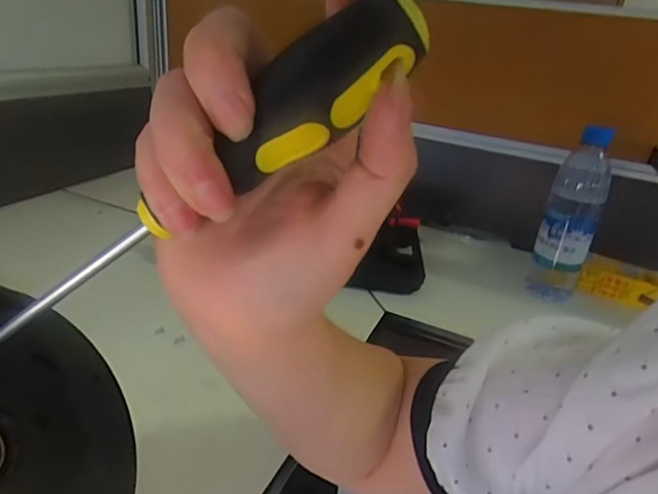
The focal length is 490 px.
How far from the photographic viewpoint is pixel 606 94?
70.1 centimetres

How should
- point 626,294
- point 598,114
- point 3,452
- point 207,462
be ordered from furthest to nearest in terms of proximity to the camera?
point 598,114
point 626,294
point 207,462
point 3,452

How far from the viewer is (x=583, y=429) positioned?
22.9 cm

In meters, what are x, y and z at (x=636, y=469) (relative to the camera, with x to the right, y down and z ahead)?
(0.136, 0.099, 0.217)

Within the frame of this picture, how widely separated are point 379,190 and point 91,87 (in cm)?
84.8

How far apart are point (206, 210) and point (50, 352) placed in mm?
153

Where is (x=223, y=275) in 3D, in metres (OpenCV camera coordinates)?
(-0.037, 0.010, 0.171)

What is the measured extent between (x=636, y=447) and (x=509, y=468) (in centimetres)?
6.8

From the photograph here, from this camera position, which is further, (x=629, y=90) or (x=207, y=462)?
(x=629, y=90)

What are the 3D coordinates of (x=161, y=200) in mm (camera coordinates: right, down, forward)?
(-51, -14, 150)

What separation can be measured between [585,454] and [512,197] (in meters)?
0.57

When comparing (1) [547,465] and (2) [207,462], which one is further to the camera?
(2) [207,462]

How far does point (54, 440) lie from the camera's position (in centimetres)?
22.8

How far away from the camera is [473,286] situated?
2.160 feet

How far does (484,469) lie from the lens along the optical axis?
27.3cm

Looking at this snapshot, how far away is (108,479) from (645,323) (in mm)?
271

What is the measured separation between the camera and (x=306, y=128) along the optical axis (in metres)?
0.14

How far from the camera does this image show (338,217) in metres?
0.15

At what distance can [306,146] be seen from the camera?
151mm

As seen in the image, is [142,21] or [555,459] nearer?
[555,459]

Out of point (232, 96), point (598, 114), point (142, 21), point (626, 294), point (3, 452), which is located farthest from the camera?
point (142, 21)

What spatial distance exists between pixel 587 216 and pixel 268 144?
555 millimetres

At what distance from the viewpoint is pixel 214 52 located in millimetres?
137
